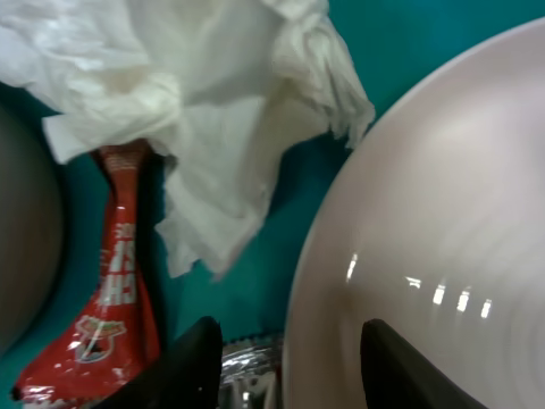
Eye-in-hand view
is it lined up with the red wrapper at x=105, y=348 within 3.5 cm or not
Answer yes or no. No.
